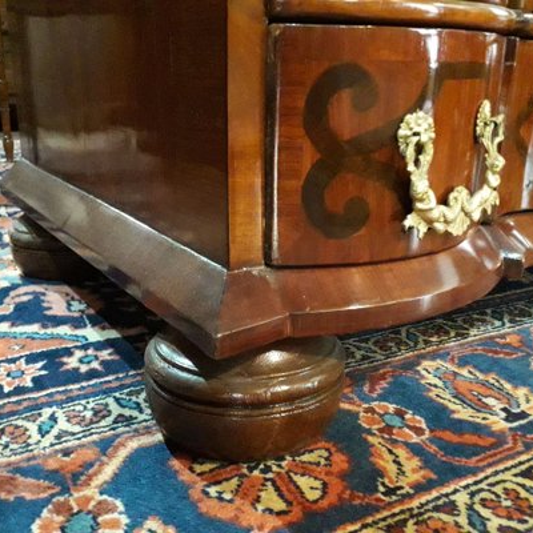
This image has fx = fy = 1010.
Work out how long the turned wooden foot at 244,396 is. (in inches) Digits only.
5.7

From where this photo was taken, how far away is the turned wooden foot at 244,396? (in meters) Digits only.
0.737

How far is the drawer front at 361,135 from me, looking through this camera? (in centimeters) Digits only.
73.1

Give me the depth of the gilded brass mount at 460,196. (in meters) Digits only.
0.807

